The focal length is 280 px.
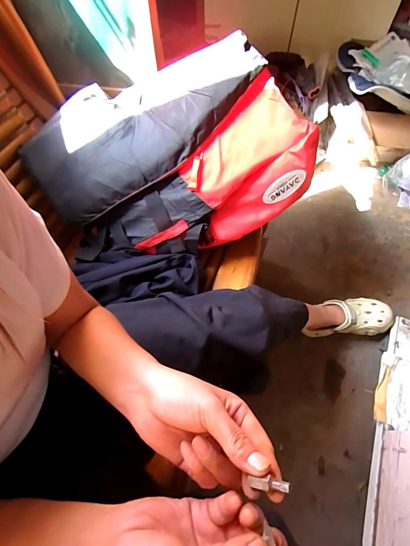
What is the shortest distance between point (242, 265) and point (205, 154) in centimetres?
27.2

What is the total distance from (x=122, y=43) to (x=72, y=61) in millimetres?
169

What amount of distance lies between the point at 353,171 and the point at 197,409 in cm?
136.0

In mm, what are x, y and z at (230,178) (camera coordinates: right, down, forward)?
(53, -201, 597)

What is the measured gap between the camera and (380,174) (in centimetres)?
134.0

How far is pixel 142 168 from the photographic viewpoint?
2.006ft

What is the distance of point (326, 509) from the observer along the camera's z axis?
0.707m

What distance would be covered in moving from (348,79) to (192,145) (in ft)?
3.007

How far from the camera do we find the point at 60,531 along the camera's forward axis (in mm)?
230

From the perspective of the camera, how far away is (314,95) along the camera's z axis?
1136mm

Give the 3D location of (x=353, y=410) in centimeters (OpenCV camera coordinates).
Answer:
(42.4, 39.1, 80.2)

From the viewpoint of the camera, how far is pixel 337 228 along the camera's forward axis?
3.841 ft

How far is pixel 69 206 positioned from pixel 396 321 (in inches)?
37.69

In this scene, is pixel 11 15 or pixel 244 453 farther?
pixel 11 15

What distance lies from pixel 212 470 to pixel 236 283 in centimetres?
49.1

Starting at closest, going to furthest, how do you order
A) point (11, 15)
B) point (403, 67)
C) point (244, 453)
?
point (244, 453) < point (11, 15) < point (403, 67)

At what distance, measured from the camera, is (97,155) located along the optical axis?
24.38 inches

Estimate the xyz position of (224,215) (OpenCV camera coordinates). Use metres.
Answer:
(0.045, -0.132, 0.646)

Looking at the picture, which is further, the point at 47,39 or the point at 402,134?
the point at 402,134

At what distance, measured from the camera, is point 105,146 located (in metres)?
0.617

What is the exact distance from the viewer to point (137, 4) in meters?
0.653

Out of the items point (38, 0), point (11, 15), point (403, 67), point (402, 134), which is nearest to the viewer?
point (11, 15)

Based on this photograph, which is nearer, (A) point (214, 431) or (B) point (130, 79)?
(A) point (214, 431)
